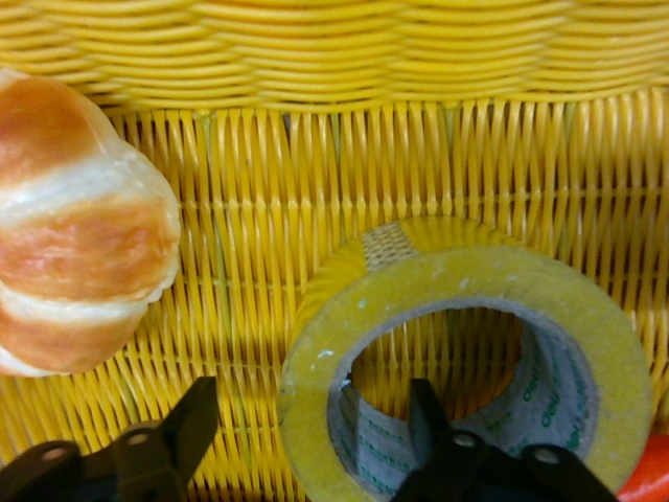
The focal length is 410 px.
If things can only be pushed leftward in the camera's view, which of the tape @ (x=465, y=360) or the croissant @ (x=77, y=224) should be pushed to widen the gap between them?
the croissant

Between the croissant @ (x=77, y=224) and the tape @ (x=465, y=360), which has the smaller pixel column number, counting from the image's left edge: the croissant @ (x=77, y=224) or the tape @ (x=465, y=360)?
the croissant

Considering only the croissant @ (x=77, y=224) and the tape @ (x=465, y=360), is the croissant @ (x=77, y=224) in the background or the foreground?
the foreground

